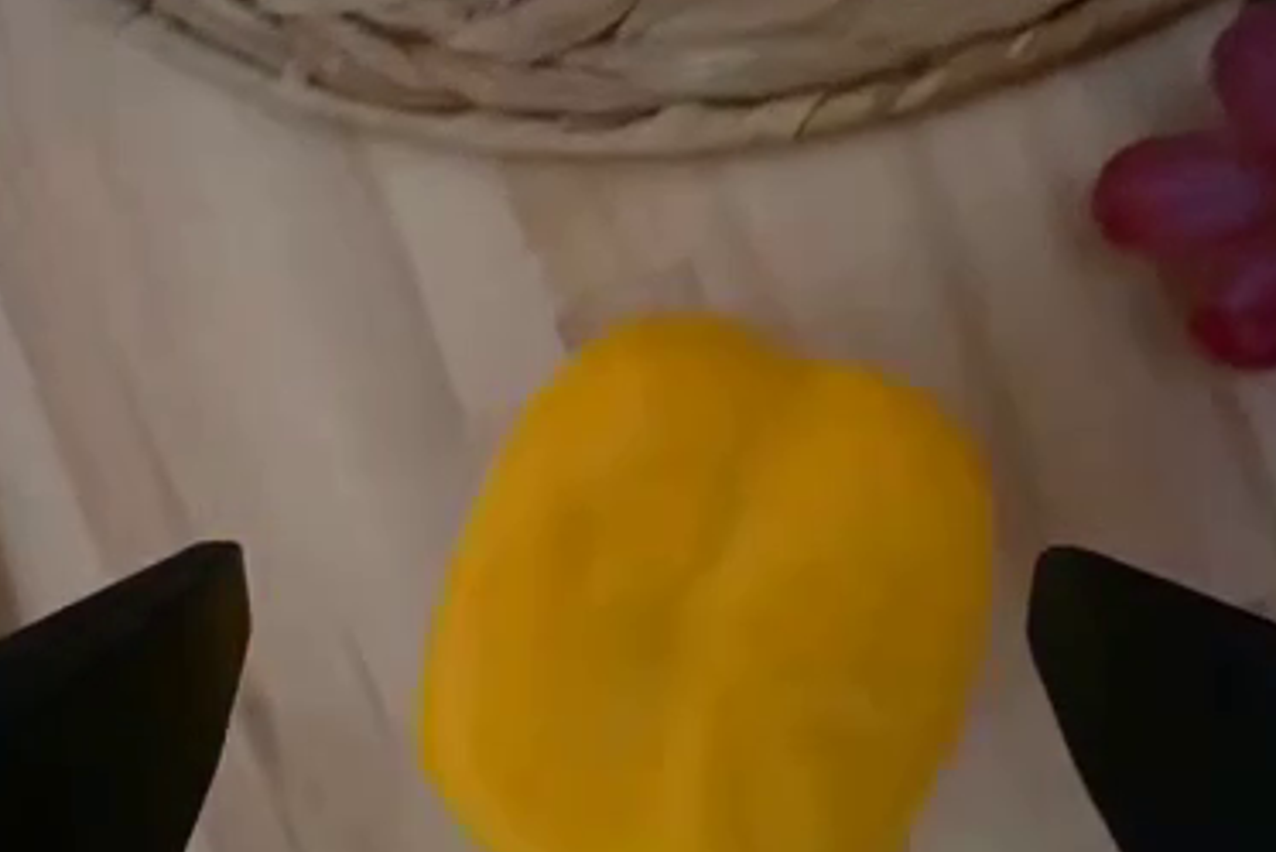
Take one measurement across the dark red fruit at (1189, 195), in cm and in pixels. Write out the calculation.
Physical span ≈ 1.4 cm
Opposite edges: (1172, 139), (1205, 243)
Apparent span = √((1205 − 1172)² + (243 − 139)²) = 109 px
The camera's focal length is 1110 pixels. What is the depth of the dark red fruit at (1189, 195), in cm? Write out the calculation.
Distance from the camera = focal length × physical span / apparent span = 1110 × 1.4 / 109 = 14.3 cm
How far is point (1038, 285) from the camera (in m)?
0.164
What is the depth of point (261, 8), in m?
0.201
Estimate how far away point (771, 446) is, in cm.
12.4
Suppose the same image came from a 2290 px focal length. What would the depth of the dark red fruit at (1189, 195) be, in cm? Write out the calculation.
Distance from the camera = focal length × physical span / apparent span = 2290 × 1.4 / 109 = 29.4 cm
